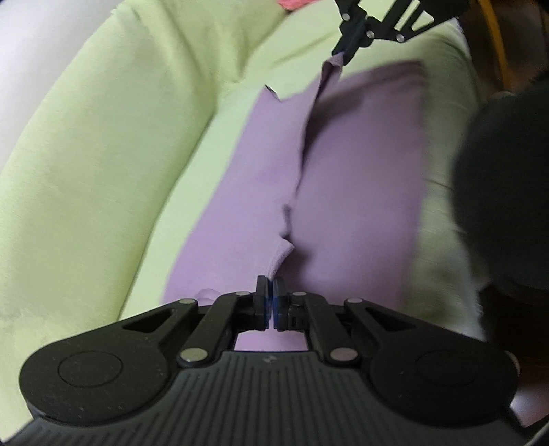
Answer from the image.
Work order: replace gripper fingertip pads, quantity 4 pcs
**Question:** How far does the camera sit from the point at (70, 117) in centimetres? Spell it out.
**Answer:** Forty-one centimetres.

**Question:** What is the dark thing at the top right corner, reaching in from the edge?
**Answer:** It looks like another black robotic gripper, with its jaws on the cloth.

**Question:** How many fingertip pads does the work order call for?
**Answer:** 4 pcs

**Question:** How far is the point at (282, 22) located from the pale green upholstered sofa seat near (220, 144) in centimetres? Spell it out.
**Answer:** Sixty centimetres.

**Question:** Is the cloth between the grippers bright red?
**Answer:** No, it's pale purple.

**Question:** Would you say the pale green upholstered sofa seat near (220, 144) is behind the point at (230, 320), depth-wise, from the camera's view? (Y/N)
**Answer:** Y.

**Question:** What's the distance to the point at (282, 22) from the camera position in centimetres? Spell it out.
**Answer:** Seventy-one centimetres.

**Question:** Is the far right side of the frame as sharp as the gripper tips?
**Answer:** No, the far right side is noticeably blurrier than the gripper tips.

